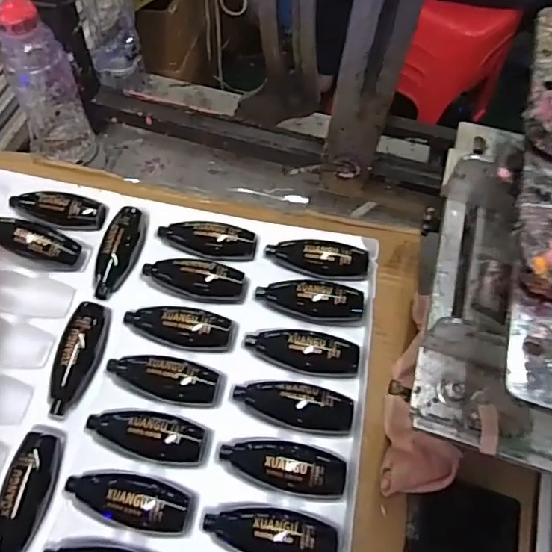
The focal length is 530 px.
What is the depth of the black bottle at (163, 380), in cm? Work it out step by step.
Edge pixels: (106, 367), (219, 389)
Physical size ≈ 10.1 cm
Size in the image = √((219 - 106)² + (389 - 367)²) = 115 px
Distance = focal length × physical size / size in the image = 530 × 10.1 / 115 = 46.5 cm
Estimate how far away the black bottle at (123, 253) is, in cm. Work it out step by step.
Edge pixels: (135, 207), (100, 300)
Physical size ≈ 9.9 cm
Size in the image = √((135 - 100)² + (300 - 207)²) = 99 px
Distance = focal length × physical size / size in the image = 530 × 9.9 / 99 = 53.0 cm
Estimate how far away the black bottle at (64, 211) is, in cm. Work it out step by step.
Edge pixels: (9, 200), (105, 218)
Physical size ≈ 10.3 cm
Size in the image = √((105 - 9)² + (218 - 200)²) = 98 px
Distance = focal length × physical size / size in the image = 530 × 10.3 / 98 = 55.7 cm
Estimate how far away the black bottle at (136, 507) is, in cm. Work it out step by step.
Edge pixels: (65, 485), (191, 514)
Physical size ≈ 10.1 cm
Size in the image = √((191 - 65)² + (514 - 485)²) = 129 px
Distance = focal length × physical size / size in the image = 530 × 10.1 / 129 = 41.5 cm
